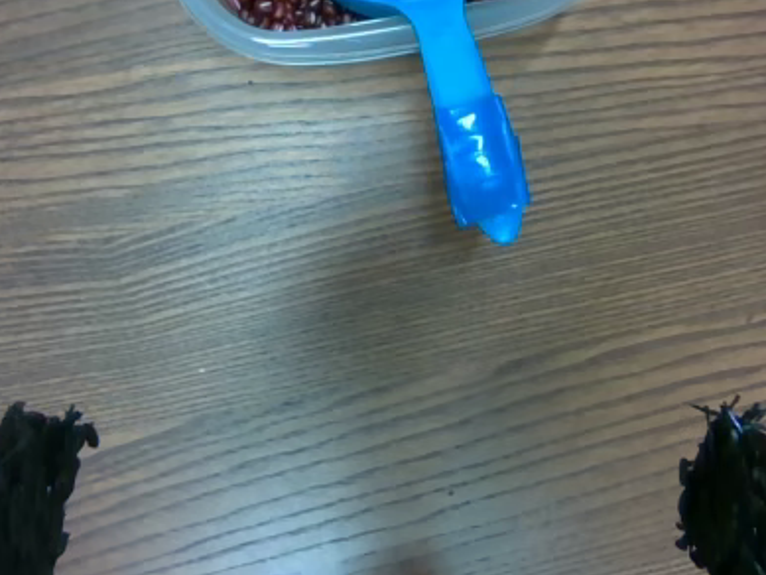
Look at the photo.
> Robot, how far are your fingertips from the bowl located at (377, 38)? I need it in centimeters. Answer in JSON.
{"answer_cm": 16.0}
